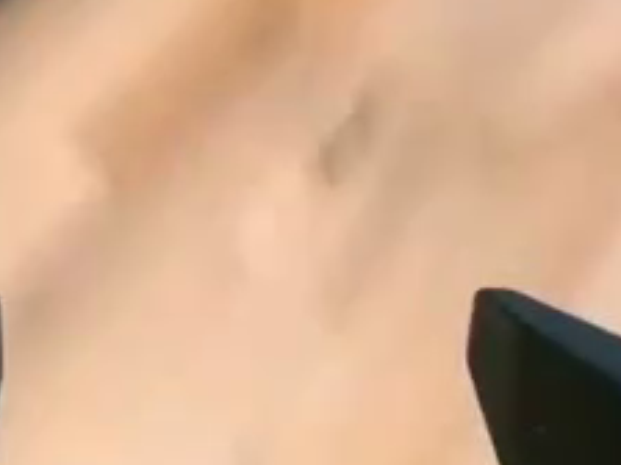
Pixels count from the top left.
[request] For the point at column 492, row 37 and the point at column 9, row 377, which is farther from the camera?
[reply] the point at column 492, row 37
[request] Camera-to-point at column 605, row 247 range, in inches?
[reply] 11.0 inches
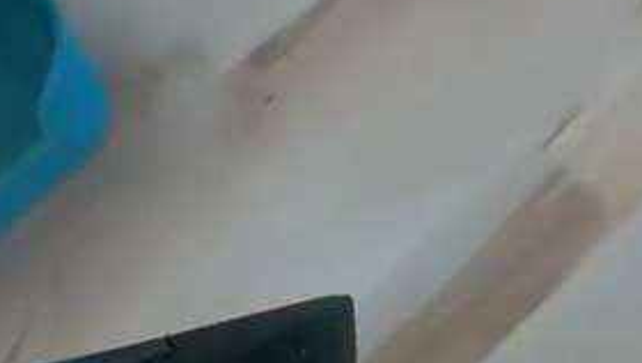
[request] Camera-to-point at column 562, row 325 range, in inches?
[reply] 9.4 inches
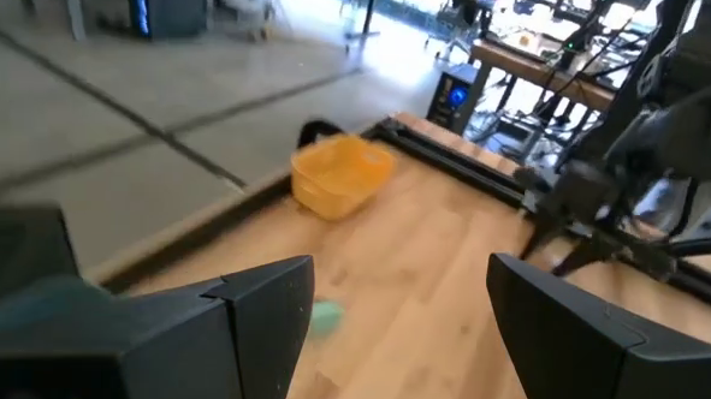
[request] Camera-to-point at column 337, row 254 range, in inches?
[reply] 19.7 inches
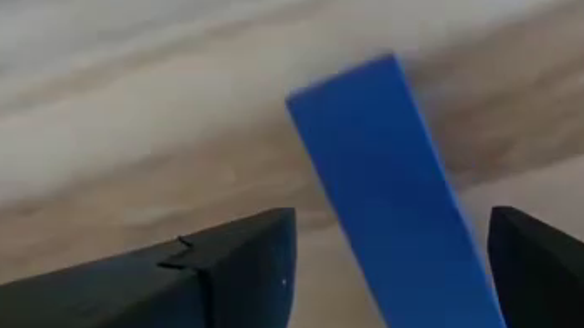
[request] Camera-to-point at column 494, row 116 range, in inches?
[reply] 4.9 inches
